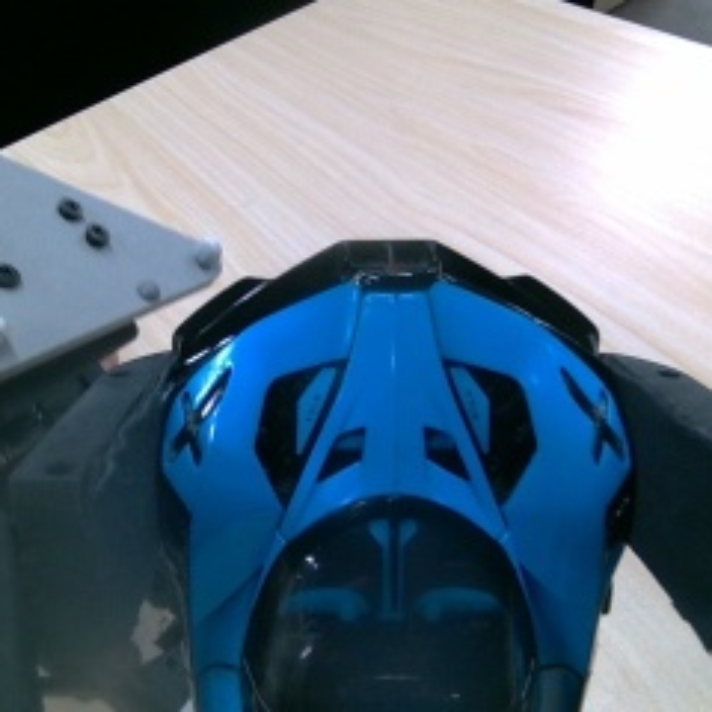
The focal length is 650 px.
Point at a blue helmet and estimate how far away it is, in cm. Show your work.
Pixel: (396, 452)
Opposite edges: (164, 477), (630, 473)
Size in the image = √((630 - 164)² + (477 - 473)²) = 466 px
Actual size ≈ 5.7 cm
Depth = focal length · actual size / size in the image = 650 · 5.7 / 466 = 8.0 cm
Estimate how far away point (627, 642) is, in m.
0.200
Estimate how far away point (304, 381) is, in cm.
7.6
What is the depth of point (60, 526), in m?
0.063
